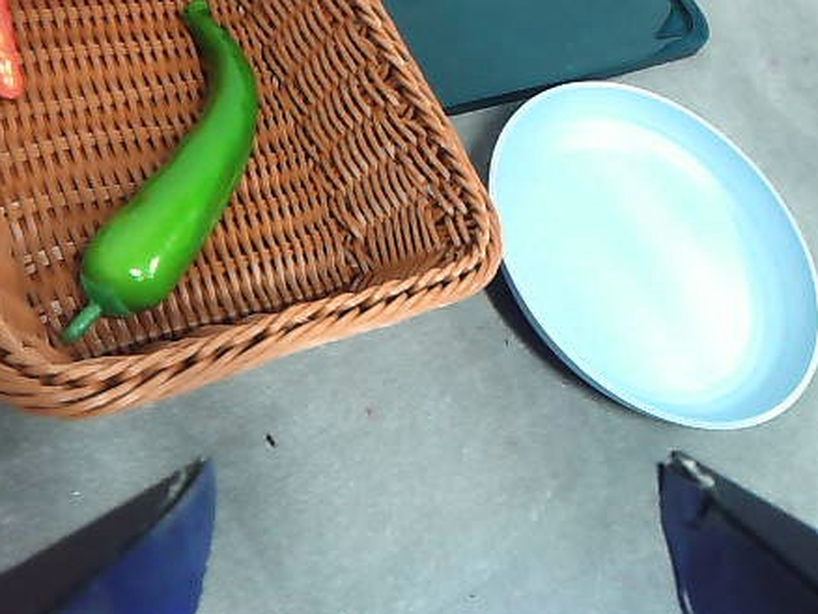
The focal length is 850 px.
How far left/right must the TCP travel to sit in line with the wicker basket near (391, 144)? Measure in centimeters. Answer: 2.1 left
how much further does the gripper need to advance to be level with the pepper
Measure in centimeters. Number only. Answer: 18.8
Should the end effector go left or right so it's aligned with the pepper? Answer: left
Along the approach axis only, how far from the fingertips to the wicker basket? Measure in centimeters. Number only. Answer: 24.4
